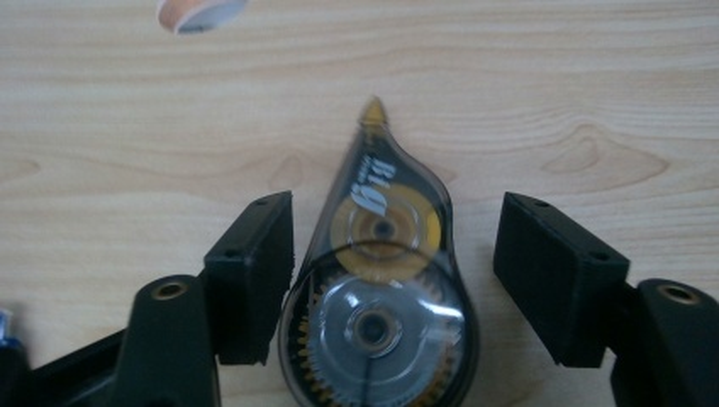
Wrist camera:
[INFO] the point at x=538, y=280 depth from viewpoint: 76 mm
[INFO] depth separation the point at x=565, y=187 to the point at x=468, y=44: 36 mm
[INFO] extra depth of the point at x=73, y=168 over the point at x=21, y=280: 21 mm
[INFO] straight-line distance the point at x=73, y=168 to the point at x=601, y=92: 203 mm
[INFO] d(the point at x=21, y=280, the point at x=148, y=260): 45 mm
